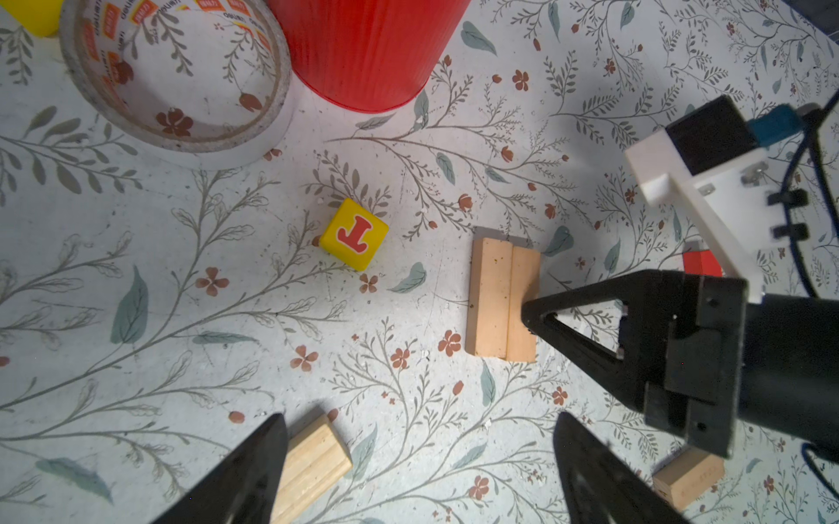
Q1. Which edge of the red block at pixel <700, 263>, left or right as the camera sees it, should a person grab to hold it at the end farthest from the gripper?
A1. Right

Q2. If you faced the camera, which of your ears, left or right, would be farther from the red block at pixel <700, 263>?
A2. Right

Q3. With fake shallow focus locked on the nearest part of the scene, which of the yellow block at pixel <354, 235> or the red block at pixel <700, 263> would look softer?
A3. The red block

